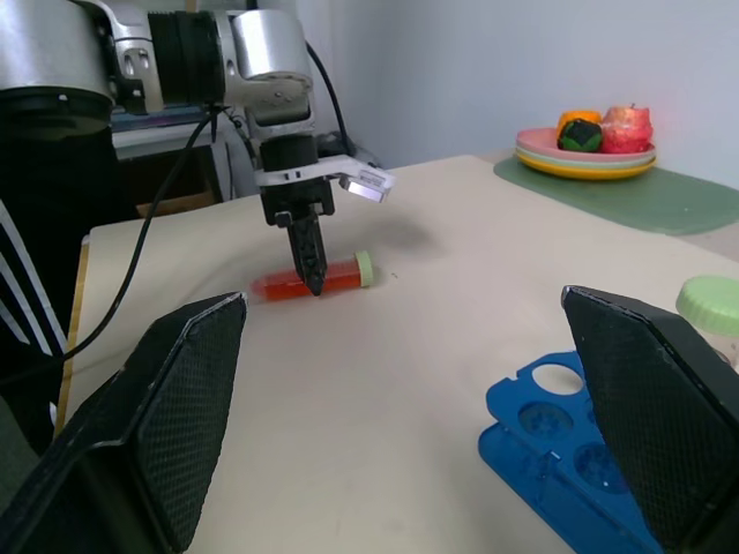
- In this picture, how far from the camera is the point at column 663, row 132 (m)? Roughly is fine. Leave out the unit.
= 0.68
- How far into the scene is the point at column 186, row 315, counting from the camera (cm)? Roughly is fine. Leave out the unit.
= 8
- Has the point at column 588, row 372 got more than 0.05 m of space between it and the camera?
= Yep
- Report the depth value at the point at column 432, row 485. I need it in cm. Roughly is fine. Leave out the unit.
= 26
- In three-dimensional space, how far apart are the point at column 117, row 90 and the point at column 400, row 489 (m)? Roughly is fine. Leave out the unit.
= 0.30
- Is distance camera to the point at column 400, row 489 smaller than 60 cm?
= Yep
